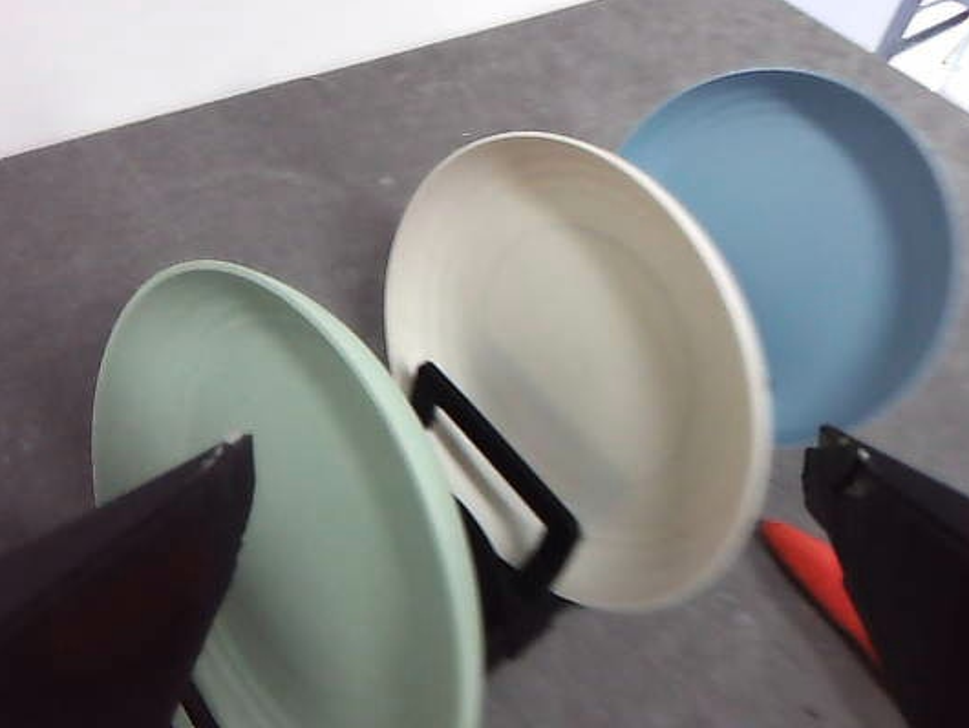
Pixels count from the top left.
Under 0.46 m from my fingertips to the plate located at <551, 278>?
yes

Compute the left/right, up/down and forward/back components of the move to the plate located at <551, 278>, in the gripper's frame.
right: 0.007 m / down: 0.049 m / forward: 0.223 m

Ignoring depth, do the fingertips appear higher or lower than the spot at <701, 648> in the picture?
higher

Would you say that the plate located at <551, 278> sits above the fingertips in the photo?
yes

